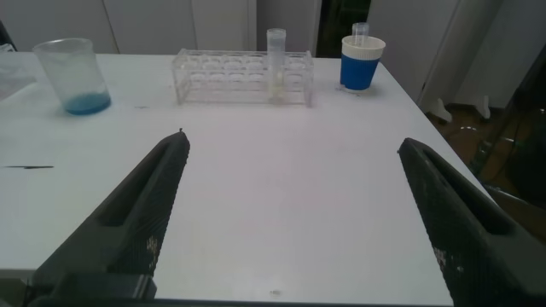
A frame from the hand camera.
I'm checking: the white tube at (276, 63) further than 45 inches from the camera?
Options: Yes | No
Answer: No
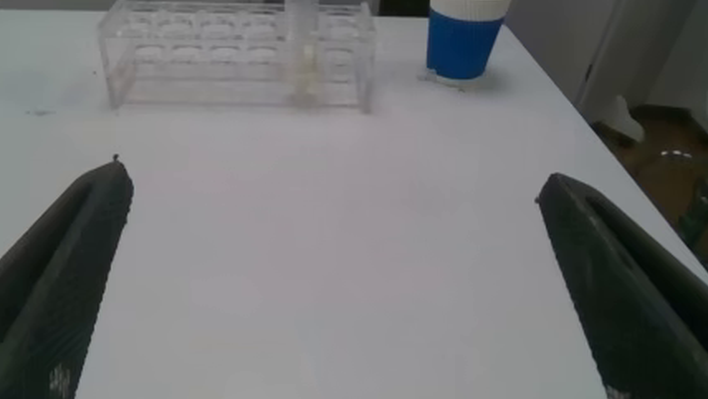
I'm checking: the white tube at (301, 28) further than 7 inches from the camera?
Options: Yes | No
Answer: Yes
